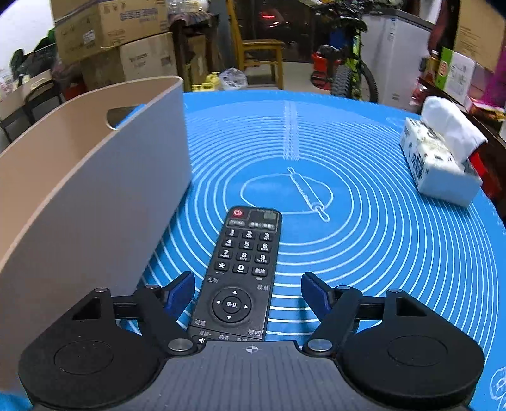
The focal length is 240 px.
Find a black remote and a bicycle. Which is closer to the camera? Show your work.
Black remote: pixel (231, 310), depth ≈ 14.2 cm
Bicycle: pixel (352, 63), depth ≈ 74.0 cm
Compare the depths: 14.2 < 74.0
Answer: black remote
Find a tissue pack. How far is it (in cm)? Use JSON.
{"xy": [440, 177], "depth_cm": 20.6}
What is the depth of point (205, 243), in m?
0.203
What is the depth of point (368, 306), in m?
0.084
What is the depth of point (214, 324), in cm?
13.5
